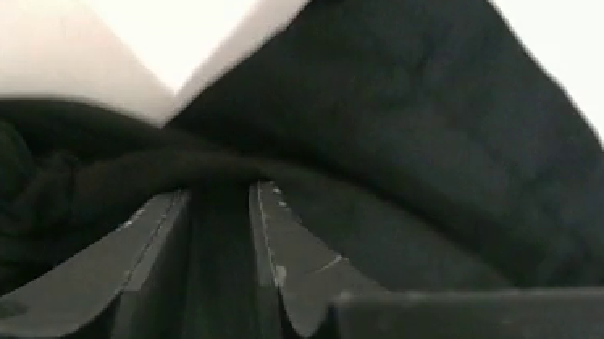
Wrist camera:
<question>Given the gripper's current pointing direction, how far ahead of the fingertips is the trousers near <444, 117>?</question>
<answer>2.7 centimetres</answer>
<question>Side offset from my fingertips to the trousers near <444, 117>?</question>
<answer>right: 5.7 centimetres</answer>
